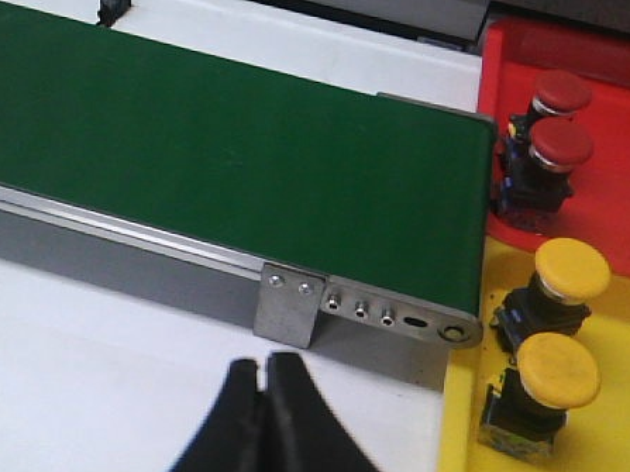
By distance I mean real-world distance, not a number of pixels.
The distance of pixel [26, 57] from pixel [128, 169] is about 118 millimeters.
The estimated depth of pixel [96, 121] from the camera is 397 millimeters.
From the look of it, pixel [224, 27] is 584 millimeters from the camera.
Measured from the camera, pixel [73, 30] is 445 millimeters away.
